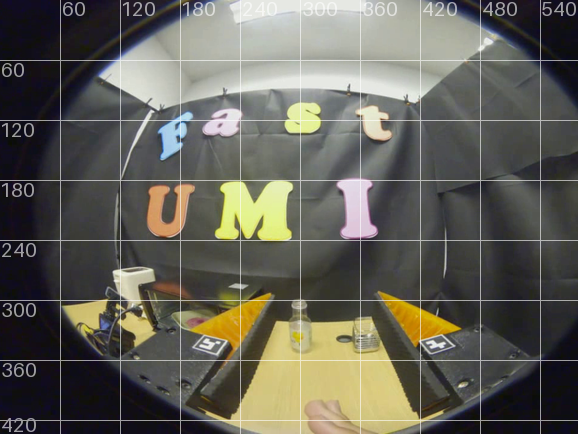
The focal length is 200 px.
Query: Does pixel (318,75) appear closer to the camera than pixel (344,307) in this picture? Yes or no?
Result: no
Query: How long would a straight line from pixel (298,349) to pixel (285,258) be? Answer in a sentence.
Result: The distance is about 450 millimeters.
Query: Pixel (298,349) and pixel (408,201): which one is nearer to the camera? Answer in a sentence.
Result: It looks like pixel (298,349) is nearer.
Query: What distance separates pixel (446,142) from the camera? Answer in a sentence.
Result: Pixel (446,142) sits about 687 millimeters away.
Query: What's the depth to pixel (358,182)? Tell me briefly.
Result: Roughly 840 millimeters.
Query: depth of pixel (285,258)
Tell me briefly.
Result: Depth: 807 millimeters.
